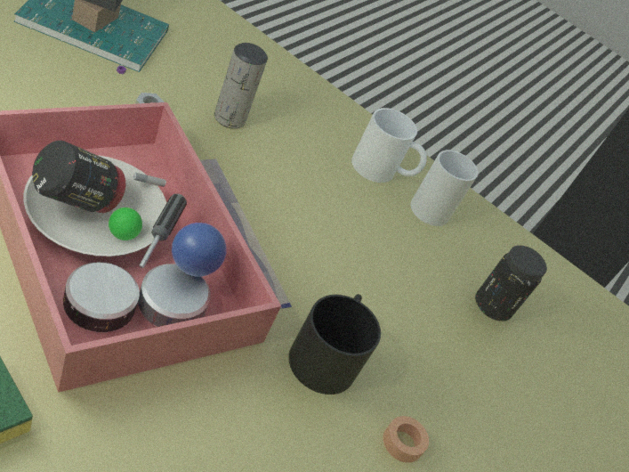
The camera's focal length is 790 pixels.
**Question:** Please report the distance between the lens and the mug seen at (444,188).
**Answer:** ~1.23 meters

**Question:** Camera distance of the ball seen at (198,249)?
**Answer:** ~0.94 meters

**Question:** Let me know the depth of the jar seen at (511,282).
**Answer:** ~1.12 meters

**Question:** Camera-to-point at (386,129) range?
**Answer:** ~1.32 meters

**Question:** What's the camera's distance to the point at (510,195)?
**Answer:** ~2.64 meters

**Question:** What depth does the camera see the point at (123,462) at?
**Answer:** ~0.83 meters

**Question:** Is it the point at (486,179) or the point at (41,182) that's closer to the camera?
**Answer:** the point at (41,182)

